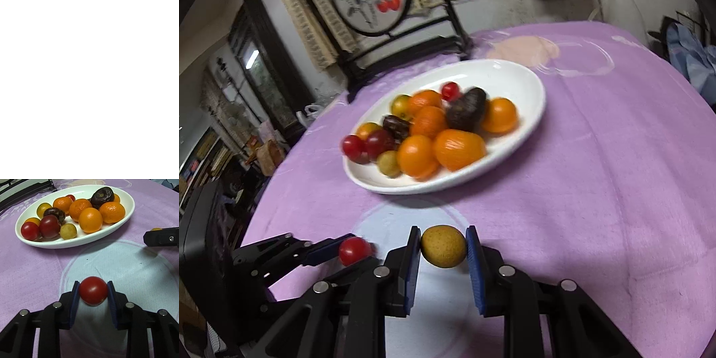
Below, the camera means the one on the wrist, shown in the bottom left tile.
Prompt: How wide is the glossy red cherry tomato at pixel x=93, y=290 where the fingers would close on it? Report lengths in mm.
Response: 29 mm

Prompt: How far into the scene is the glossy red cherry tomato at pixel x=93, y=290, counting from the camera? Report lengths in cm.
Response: 10.1 cm

